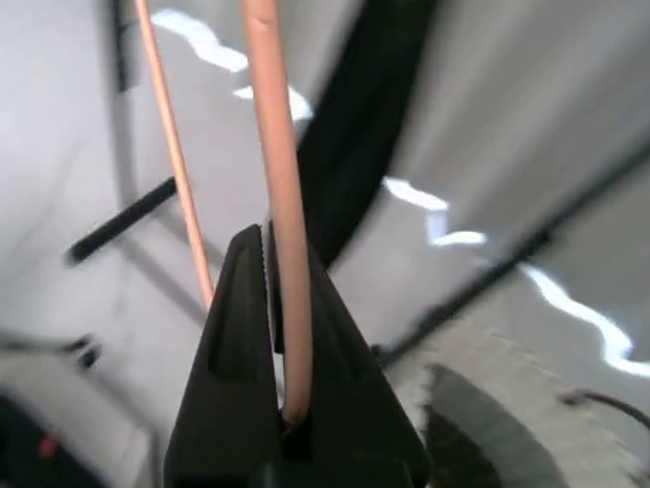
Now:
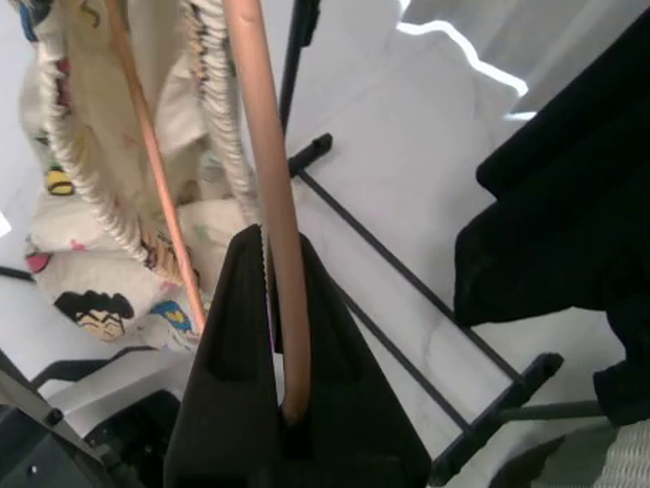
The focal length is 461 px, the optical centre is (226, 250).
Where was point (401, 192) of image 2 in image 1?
[242, 219]
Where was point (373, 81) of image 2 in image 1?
[216, 130]
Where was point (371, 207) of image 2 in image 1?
[216, 232]
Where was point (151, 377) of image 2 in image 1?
out of view
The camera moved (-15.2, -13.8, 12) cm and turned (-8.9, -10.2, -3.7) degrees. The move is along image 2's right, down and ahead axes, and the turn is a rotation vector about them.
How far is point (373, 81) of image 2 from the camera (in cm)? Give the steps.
Match in image 1: (216, 130)
Lens distortion: small
Corrected for the turn = (216, 130) rotated by (8.9, 10.2, 3.7) degrees = (311, 50)
Disparity in x = 311 − 373 = -62 px
Pixels from centre = 311 − 226 = 85 px
Depth = (focal length × move right − pixels from centre × move ahead) / disparity = (461 × (-15.2) − 85 × 12) / (-62) = (-7007.2 − 1020) / (-62) = -8027.2 / (-62) = 129.5 cm
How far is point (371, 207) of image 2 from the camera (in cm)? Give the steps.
Match in image 1: (216, 232)
Lens distortion: small
Corrected for the turn = (216, 232) rotated by (8.9, 10.2, 3.7) degrees = (303, 161)
Disparity in x = 303 − 371 = -68 px
Pixels from centre = 303 − 226 = 77 px
Depth = (focal length × move right − pixels from centre × move ahead) / disparity = (461 × (-15.2) − 77 × 12) / (-68) = (-7007.2 − 924) / (-68) = -7931.2 / (-68) = 116.6 cm
